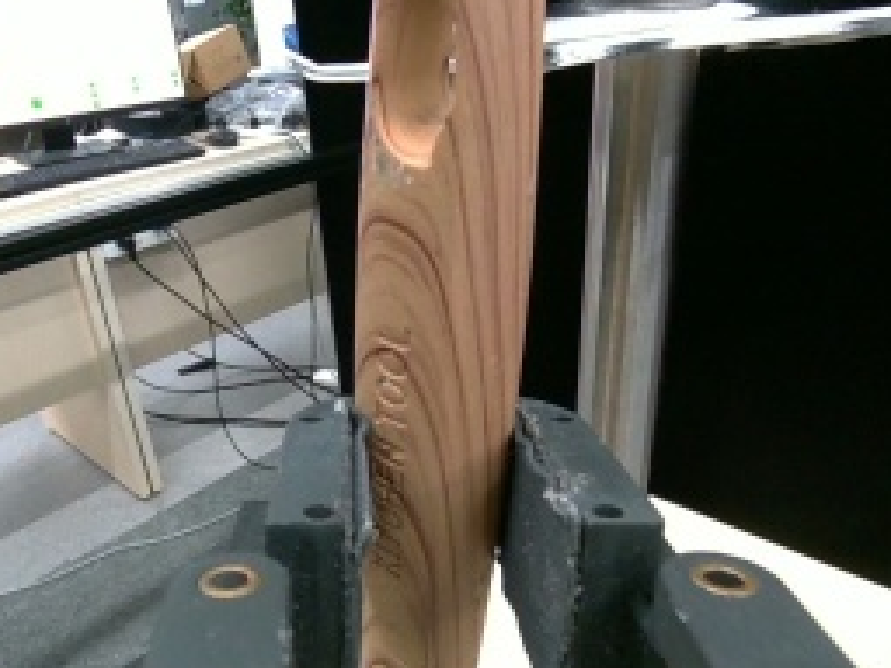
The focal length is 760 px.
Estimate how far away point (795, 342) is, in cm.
57.3
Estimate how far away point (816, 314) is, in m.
0.56
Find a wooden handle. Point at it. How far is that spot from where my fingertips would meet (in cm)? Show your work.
Where the fingertips would meet: pixel (437, 450), depth ≈ 11.2 cm
Wooden handle: pixel (457, 36), depth ≈ 7.9 cm
Forward = object depth − fingertip depth = 7.9 − 11.2 = -3.3 cm
Right of the fingertips ≈ -0.1 cm
Down from the fingertips ≈ -4.6 cm
Straight-line distance = √(forward² + right² + down²) = √((-3.3)² + (-0.1)² + (-4.6)²) = 5.7 cm
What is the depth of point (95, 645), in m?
1.25
